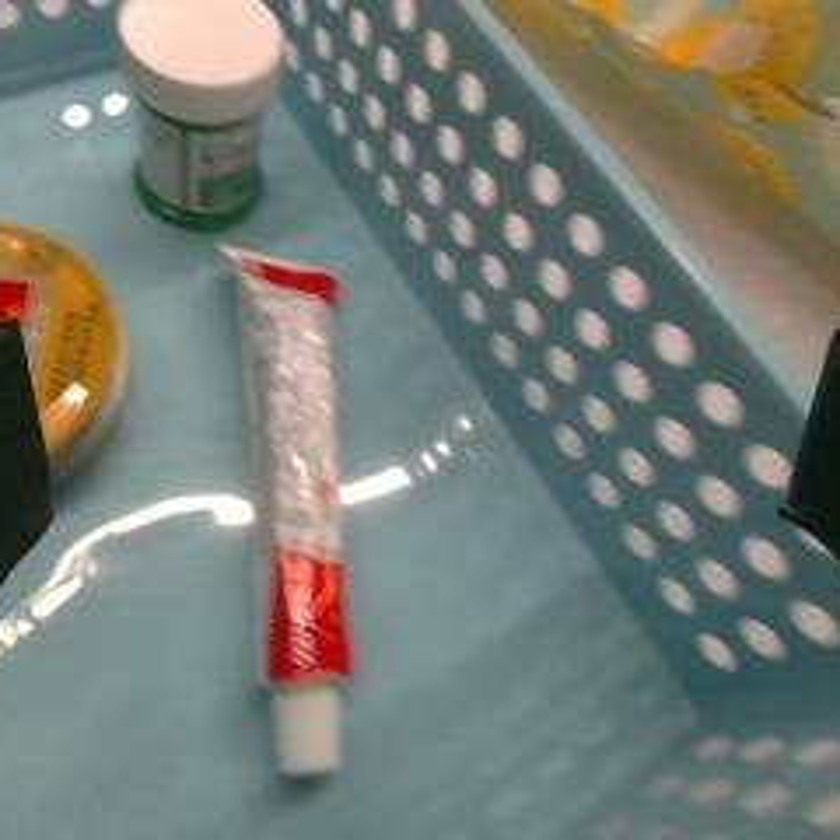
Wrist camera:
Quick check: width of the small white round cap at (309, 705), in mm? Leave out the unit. 13
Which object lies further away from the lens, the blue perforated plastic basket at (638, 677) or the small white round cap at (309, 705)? blue perforated plastic basket
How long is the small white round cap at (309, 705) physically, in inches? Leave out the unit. 0.7
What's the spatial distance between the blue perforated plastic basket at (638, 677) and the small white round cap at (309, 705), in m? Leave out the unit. 0.085
